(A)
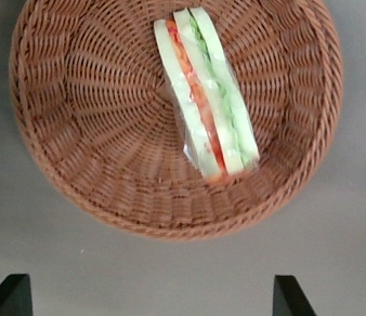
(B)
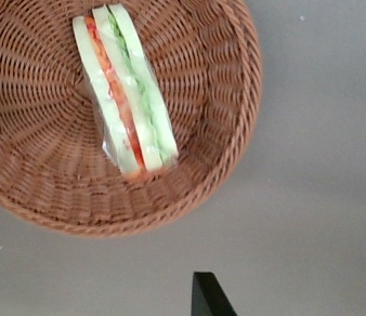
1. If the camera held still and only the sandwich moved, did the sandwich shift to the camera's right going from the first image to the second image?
no
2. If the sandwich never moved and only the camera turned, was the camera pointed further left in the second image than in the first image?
no
